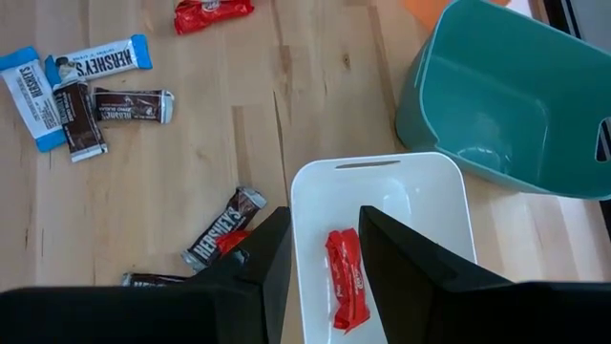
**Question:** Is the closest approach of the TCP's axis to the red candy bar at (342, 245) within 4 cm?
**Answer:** No.

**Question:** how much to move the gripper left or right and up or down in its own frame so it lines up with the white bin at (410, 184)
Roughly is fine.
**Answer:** 10 cm to the right; 7 cm down.

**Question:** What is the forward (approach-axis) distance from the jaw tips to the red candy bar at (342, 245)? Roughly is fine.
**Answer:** 14 cm.

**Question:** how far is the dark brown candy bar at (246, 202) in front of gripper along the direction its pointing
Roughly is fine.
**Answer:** 16 cm.

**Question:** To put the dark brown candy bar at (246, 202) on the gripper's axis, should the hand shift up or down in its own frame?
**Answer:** Down.

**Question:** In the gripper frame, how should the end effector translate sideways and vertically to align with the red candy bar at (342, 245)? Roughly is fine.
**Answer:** 2 cm to the right; 11 cm down.

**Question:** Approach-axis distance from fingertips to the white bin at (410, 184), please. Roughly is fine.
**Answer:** 19 cm.

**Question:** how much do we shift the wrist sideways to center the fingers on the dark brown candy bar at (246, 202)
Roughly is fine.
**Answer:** 6 cm to the left.

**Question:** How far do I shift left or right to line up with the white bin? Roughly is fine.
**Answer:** 10 cm to the right.

